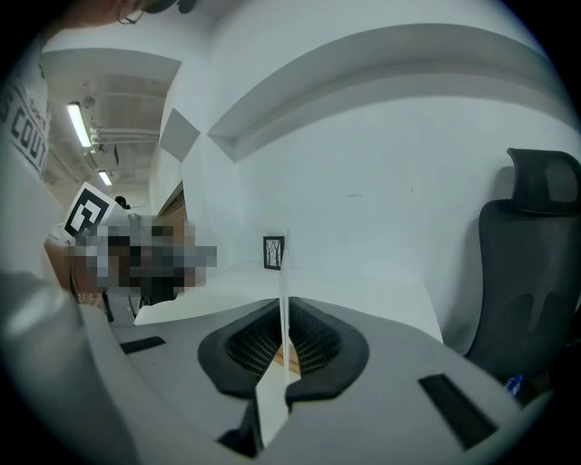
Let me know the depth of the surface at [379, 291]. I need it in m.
0.352 meters
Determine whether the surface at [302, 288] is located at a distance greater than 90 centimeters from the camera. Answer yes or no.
no
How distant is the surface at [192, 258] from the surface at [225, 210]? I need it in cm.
57.5 centimeters
